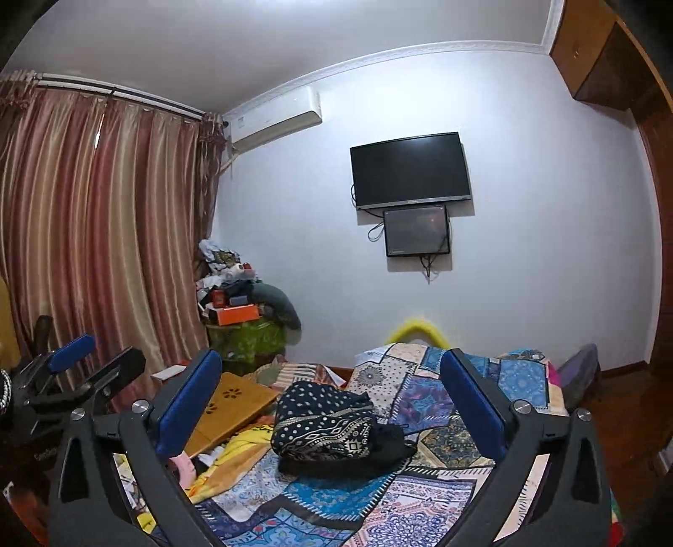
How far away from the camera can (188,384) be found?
0.090m

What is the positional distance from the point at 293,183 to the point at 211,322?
1.178 meters

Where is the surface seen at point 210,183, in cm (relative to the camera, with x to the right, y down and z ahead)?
(-104.0, -84.4, 202.7)

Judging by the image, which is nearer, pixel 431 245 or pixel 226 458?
pixel 226 458

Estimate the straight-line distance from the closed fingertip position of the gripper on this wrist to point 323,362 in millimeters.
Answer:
1888

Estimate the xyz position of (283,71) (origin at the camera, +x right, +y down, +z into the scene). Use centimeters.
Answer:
(-35.9, -167.0, 158.0)

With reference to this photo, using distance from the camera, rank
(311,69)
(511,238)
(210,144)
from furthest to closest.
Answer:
(210,144) → (311,69) → (511,238)

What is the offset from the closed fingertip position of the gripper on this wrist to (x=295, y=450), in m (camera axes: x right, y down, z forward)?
(-0.068, 0.310, 0.307)

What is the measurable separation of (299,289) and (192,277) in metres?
0.841

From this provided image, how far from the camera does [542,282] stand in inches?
47.22

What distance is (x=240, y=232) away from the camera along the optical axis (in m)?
2.124

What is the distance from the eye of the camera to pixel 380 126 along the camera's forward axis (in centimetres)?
152.6

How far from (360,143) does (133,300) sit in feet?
6.122

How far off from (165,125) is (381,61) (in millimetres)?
1819

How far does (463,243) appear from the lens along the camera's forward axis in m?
1.412

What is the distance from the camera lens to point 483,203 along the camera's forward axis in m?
1.323

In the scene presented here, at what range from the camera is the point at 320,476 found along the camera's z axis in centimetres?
46.0

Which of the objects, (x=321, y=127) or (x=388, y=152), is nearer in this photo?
(x=388, y=152)

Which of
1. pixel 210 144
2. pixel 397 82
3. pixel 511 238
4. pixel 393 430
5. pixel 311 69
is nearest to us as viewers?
pixel 393 430

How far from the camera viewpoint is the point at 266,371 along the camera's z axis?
4.146ft

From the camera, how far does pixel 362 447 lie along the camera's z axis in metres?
0.414

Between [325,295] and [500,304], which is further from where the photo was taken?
[325,295]

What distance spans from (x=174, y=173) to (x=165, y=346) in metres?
1.346

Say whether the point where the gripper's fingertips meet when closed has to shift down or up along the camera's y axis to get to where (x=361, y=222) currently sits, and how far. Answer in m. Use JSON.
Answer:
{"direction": "up", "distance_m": 0.406}

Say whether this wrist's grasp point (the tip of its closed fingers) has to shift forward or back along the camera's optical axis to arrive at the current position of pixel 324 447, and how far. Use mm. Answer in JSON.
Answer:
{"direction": "forward", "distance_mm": 290}

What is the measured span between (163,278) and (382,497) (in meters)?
1.829

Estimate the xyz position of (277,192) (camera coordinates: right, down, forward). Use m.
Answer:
(-0.395, -0.669, 1.931)
